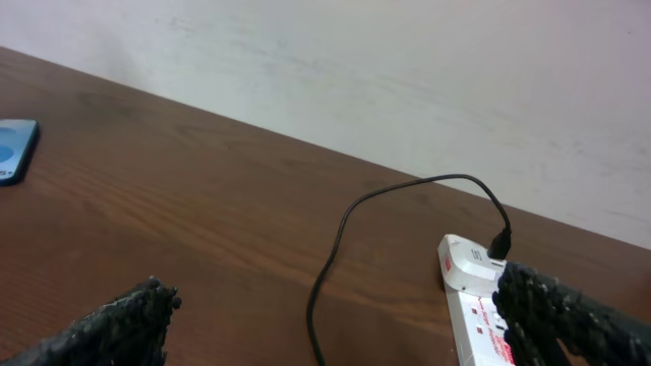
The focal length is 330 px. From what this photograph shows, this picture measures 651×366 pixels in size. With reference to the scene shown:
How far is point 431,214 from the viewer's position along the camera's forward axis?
0.500 metres

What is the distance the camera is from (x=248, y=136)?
1.919ft

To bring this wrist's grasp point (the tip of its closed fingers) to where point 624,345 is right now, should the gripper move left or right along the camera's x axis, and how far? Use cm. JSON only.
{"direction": "right", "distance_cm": 5.1}

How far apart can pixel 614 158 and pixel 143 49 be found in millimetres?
859

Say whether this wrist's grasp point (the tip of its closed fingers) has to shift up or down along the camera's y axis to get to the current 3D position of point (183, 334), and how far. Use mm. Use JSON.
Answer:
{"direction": "down", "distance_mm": 83}

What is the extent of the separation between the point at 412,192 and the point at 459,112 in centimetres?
16.0

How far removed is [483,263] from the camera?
12.75 inches

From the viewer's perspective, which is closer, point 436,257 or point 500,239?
point 500,239

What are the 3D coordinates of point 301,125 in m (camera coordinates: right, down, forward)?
(-0.040, -0.106, 0.631)

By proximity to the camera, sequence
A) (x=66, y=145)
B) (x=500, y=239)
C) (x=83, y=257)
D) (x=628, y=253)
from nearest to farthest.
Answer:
(x=83, y=257)
(x=500, y=239)
(x=66, y=145)
(x=628, y=253)

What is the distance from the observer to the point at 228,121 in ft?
2.044

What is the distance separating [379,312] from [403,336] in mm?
29

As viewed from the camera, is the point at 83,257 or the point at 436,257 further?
the point at 436,257

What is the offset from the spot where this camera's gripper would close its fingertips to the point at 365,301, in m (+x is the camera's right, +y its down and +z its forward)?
(0.043, 0.083, 0.229)

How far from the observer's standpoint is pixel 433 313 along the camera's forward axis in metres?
0.329

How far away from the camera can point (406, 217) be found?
474mm

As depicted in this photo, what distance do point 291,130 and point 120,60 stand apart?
0.373 m

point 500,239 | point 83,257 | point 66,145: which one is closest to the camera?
point 83,257

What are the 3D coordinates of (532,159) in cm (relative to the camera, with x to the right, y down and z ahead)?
(36.2, -3.8, 56.5)

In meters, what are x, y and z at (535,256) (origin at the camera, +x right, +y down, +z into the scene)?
(0.301, 0.107, 0.462)

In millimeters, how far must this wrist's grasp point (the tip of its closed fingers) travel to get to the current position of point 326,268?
258

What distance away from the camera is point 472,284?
31.9 cm

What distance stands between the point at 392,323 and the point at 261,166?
0.975 ft

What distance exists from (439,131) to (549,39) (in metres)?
0.203

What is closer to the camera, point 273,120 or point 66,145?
point 66,145

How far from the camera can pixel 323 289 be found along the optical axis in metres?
0.325

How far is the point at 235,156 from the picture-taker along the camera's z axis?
0.515 m
